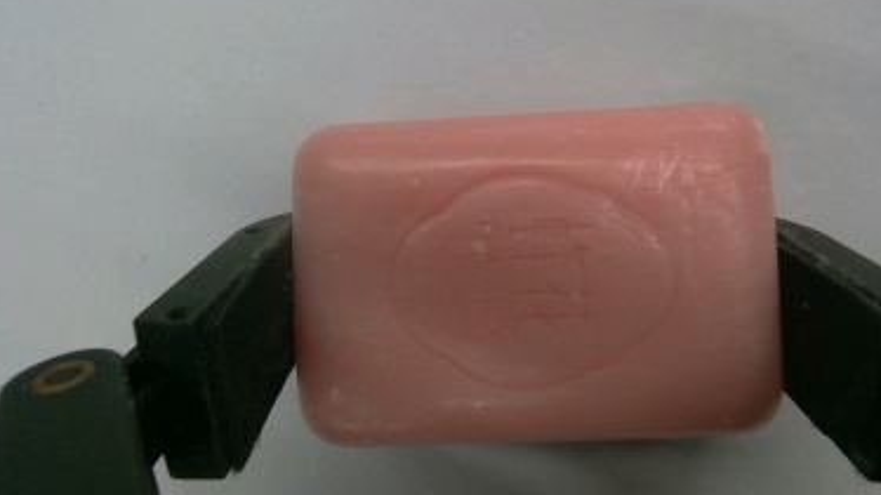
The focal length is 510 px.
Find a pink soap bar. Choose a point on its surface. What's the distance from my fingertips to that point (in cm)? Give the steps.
Where the fingertips would meet: pixel (520, 241), depth ≈ 11.2 cm
Pink soap bar: pixel (538, 281), depth ≈ 7.4 cm
Ahead = object depth − fingertip depth = 7.4 − 11.2 = -3.8 cm
Right of the fingertips ≈ 0.0 cm
Down from the fingertips ≈ 0.3 cm
Straight-line distance = √(ahead² + right² + down²) = √((-3.8)² + 0.0² + 0.3²) = 3.8 cm
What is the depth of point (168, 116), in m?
0.11
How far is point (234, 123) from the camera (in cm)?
11.1
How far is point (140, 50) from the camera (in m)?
0.11
